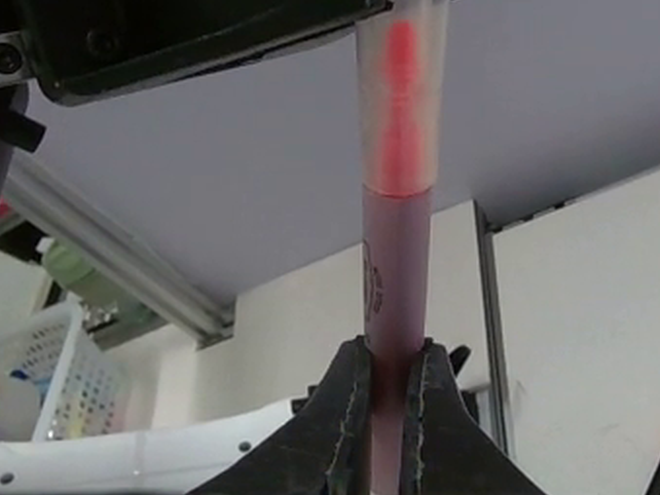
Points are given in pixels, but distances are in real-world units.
> From the spot at pixel <22, 472>, how far is the spot at pixel <423, 363>?
Roughly 35.2 centimetres in a straight line.
> From the spot at pixel <460, 182>, how far is the spot at pixel <616, 320>?
Roughly 20.0 centimetres in a straight line.
> From the spot at pixel <150, 388>, how far is the spot at pixel <211, 30>?
Roughly 72.1 centimetres in a straight line.
> Are the camera and the spot at pixel <616, 320> separated by more than 30 centimetres?
Yep.
> What distance separates the spot at pixel <150, 388> from the camera?
Roughly 80.5 centimetres.
> In terms of depth, which comes first from the camera: the spot at pixel <460, 182> or the spot at pixel <22, 472>?
Looks like the spot at pixel <22, 472>.
